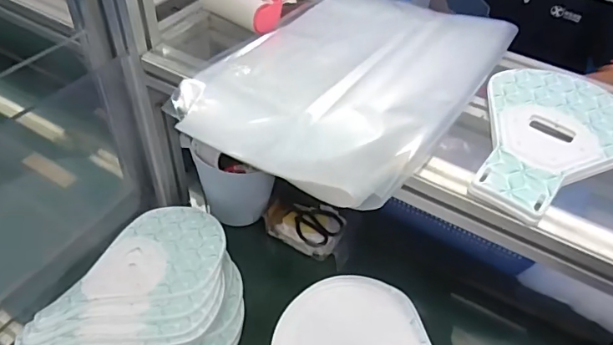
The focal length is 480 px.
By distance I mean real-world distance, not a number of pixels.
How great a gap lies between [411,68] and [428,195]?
0.177 meters

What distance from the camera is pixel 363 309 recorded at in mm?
570

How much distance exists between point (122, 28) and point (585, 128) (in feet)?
1.787

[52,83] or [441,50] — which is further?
[52,83]

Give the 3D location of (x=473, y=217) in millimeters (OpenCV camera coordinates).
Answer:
(166, 45, 478)

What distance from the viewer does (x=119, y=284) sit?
0.655 metres

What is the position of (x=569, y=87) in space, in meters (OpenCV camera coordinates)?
(0.319, -0.104, 0.583)

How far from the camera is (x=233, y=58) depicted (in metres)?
0.603

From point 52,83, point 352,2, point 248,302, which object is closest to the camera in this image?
point 352,2

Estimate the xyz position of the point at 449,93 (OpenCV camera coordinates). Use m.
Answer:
(0.163, -0.089, 0.546)

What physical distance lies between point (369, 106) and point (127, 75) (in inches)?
12.81

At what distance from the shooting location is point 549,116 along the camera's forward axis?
540 millimetres

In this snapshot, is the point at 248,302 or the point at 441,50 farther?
the point at 248,302

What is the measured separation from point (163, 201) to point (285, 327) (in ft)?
1.160

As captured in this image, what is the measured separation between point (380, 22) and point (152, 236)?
445mm

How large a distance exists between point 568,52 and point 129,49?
39.12 inches

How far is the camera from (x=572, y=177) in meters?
0.474

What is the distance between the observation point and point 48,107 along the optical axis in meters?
1.835

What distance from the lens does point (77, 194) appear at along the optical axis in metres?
1.254

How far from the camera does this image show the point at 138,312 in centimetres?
63.0

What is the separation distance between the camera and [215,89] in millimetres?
565

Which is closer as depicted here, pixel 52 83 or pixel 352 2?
pixel 352 2

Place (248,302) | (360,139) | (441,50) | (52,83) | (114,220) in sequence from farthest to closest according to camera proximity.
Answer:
(52,83), (248,302), (114,220), (441,50), (360,139)
